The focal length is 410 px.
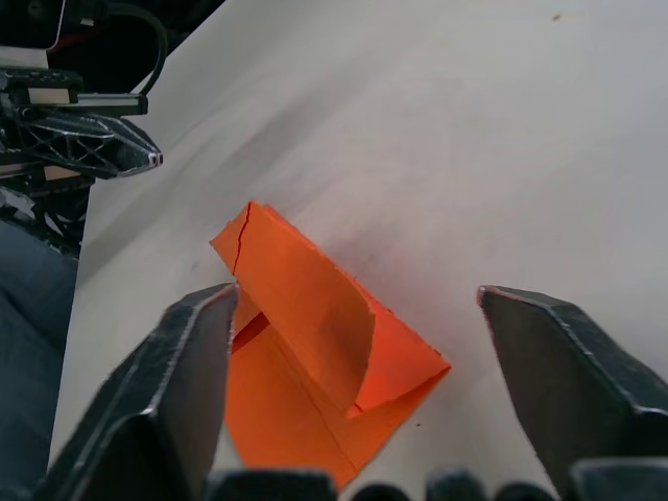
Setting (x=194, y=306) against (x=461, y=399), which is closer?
(x=194, y=306)

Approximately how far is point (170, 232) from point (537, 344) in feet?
0.764

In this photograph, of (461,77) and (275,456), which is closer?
(275,456)

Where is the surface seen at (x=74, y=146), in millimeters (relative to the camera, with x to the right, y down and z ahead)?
(-115, -44, 179)

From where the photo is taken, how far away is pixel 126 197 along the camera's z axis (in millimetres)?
332

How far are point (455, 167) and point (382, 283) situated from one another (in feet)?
0.180

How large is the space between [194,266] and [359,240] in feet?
0.337

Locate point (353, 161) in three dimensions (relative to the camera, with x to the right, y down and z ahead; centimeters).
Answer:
(0.9, -4.1, 19.7)

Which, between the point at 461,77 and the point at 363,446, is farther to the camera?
the point at 461,77

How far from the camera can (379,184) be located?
17.9 cm

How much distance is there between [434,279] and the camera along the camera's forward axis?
137mm

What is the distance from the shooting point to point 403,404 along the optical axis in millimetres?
118

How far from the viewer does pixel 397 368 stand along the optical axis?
115mm

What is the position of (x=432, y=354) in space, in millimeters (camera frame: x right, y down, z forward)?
(29, 31, 118)

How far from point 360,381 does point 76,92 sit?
0.639ft

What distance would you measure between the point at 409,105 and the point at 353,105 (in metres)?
0.038

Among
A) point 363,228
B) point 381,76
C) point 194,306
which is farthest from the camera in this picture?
point 381,76

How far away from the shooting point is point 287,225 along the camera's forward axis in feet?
0.517

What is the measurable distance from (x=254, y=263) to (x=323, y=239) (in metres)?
0.035

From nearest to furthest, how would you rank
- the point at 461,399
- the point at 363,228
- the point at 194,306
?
the point at 194,306 < the point at 461,399 < the point at 363,228

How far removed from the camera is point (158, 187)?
12.04 inches

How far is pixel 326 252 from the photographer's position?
175mm

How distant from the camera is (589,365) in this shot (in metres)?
0.064
